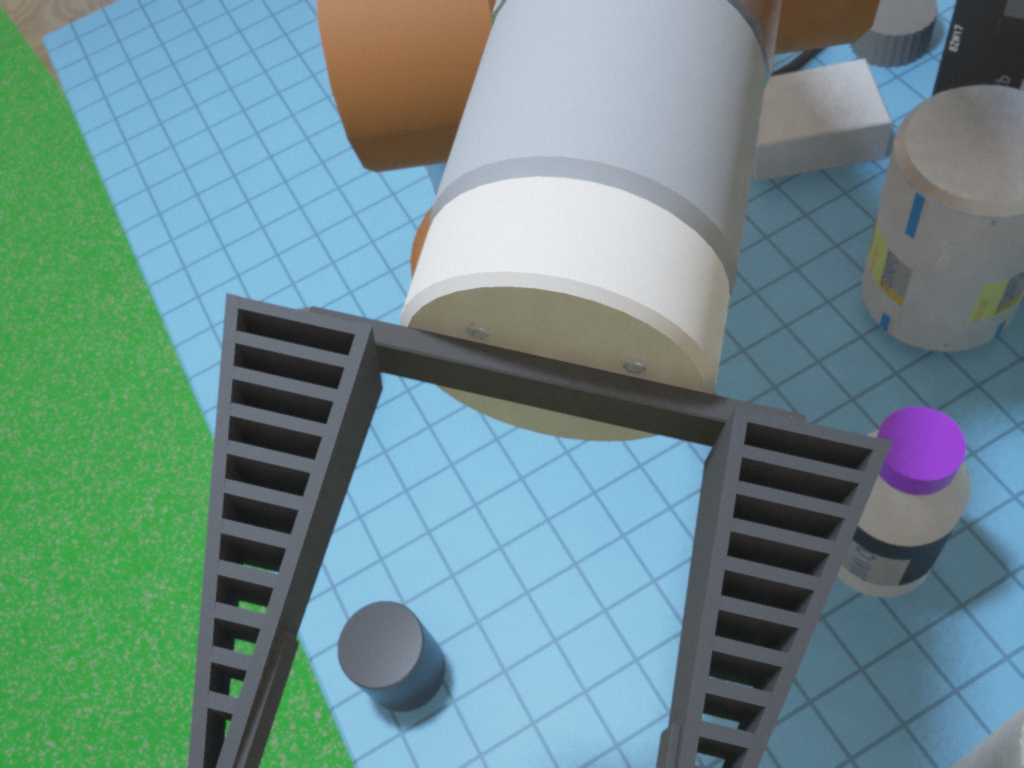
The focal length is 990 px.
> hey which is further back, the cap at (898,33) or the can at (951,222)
cap
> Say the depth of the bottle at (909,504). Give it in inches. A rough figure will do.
14
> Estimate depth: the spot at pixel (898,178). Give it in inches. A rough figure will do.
17
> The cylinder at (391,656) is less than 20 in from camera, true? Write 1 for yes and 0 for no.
1
